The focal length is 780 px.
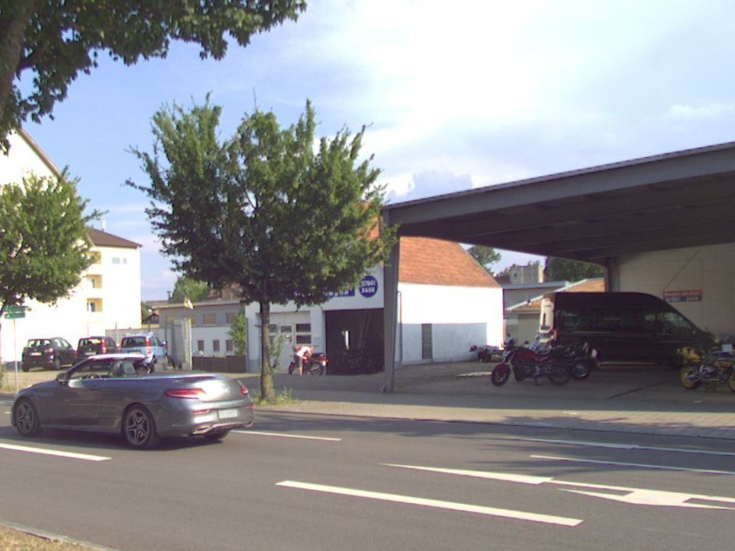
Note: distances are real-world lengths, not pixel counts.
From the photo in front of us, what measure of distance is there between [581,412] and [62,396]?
996cm

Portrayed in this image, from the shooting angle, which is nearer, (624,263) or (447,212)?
(447,212)

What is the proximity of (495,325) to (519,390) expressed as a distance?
19.9 meters

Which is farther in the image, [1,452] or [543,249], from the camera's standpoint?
[543,249]

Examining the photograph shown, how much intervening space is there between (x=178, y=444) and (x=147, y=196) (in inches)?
398

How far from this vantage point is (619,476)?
8870mm

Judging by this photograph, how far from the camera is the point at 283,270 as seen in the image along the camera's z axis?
1834cm

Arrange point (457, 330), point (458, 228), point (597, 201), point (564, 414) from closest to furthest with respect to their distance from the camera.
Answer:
point (564, 414) < point (597, 201) < point (458, 228) < point (457, 330)

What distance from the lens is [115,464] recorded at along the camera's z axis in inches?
376

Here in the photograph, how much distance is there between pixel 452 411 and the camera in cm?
1676

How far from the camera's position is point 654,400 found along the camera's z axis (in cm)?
1801

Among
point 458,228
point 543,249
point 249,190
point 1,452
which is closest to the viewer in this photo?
point 1,452

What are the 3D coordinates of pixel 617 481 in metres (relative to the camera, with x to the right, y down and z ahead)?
(2.59, 2.13, 8.69)

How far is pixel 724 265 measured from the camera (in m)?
35.7

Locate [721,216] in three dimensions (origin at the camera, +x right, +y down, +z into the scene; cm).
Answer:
(998, -159, 2478)

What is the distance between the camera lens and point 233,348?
205 feet

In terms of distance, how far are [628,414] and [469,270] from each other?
2593cm

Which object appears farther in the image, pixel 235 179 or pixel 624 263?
pixel 624 263

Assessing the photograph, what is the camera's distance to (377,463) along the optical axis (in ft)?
32.0

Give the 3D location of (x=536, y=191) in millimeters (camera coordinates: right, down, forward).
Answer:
(3796, -1858, 19168)

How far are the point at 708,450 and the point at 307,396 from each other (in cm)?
1131

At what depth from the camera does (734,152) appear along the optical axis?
17257 millimetres

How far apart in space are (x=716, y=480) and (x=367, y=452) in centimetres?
411
